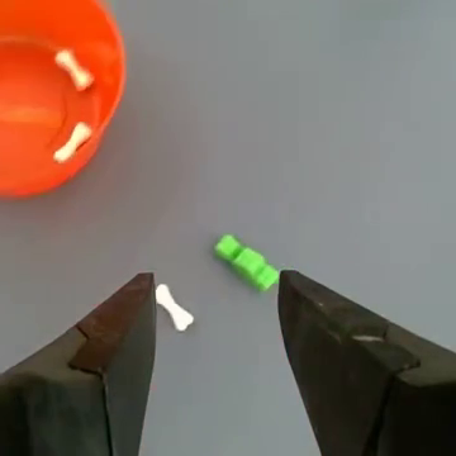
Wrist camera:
If I want the jaws centered on the small white bone at 66,58 vertically in the wrist view, how far up or down do I go? In m, please. 0.063 meters up.
Is the target, the small white bone at 66,58, left or right of where the fingers are? Left.
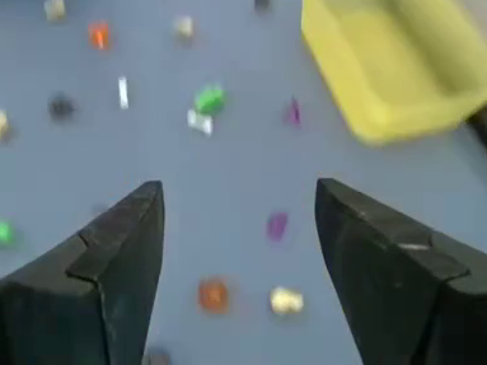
If I want the jaws centered on the purple bead at 277,223 vertically in the wrist view, how far up or down do I go? In m, please. 0.137 meters down.
Is the target, the purple bead at 277,223, left or right of where the fingers are? Right.
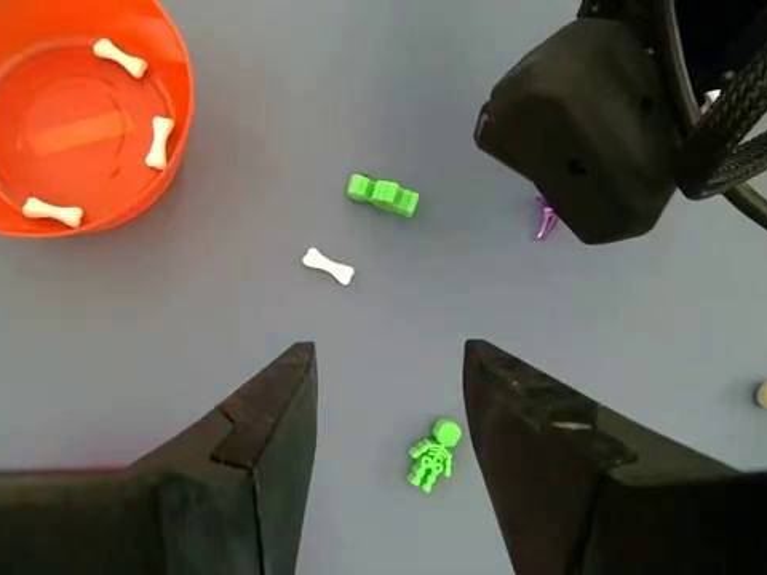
If I want the jaws centered on the orange bowl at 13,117 vertically in the wrist view, how far up or down do I go? In m, please. 0.044 meters up.
Is the target, the white bone at 315,261, left or right of where the fingers are? Left.
